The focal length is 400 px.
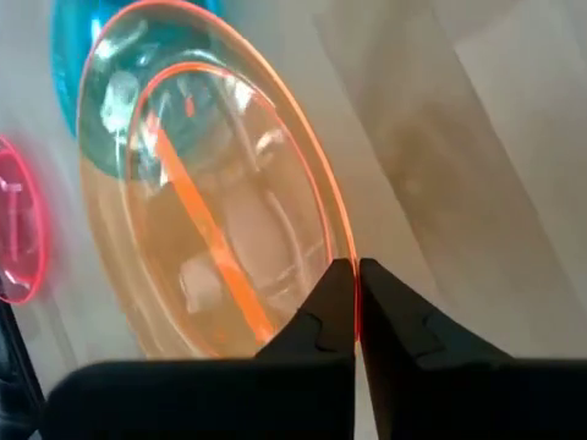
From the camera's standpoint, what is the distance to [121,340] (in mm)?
306

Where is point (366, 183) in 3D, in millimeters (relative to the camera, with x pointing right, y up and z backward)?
(33, 16, -178)

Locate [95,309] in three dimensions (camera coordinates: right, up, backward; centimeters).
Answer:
(-15.5, -7.1, -32.0)

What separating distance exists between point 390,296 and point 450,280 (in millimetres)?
96

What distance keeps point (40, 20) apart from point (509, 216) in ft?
1.144

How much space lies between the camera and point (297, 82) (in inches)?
7.51

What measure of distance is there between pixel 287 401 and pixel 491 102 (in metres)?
0.147

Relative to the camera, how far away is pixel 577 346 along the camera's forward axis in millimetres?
140

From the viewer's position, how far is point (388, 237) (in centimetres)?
17.6

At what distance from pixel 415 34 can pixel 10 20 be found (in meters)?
0.340

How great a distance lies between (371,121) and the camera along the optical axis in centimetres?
17.3

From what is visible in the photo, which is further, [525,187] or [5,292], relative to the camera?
[5,292]

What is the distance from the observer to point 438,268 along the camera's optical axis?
0.543 feet

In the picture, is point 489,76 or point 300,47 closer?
point 489,76

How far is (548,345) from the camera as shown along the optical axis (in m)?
0.146

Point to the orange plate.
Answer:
[217,194]

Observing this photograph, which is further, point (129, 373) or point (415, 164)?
point (415, 164)

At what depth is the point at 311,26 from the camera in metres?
0.183
